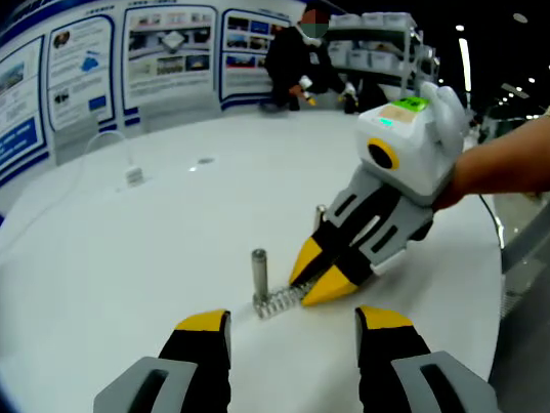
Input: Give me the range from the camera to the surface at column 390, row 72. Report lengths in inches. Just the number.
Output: 70.4
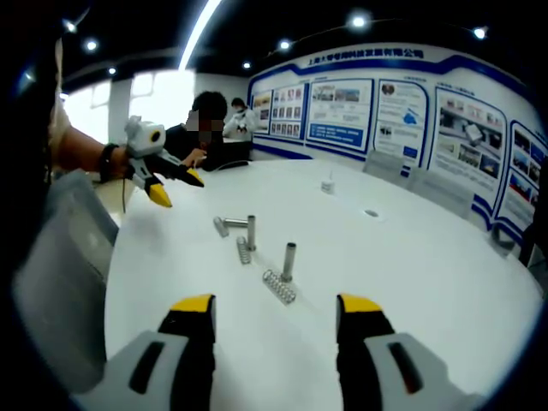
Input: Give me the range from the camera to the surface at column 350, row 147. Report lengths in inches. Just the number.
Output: 88.2
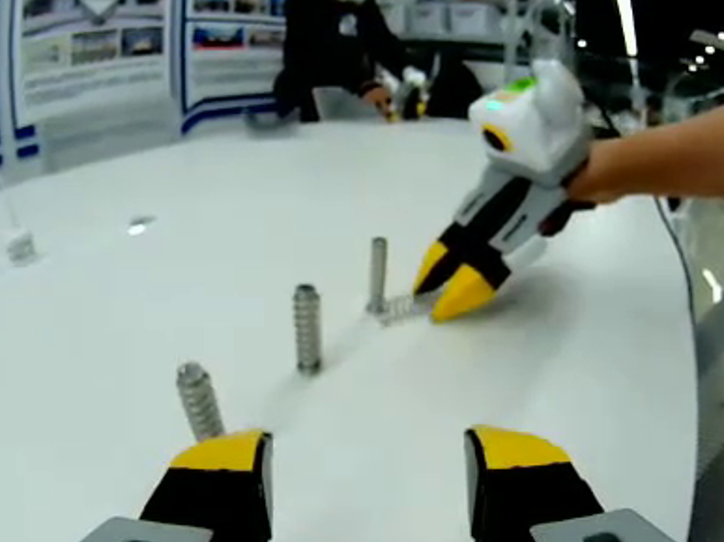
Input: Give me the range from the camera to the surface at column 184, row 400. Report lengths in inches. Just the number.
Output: 6.1
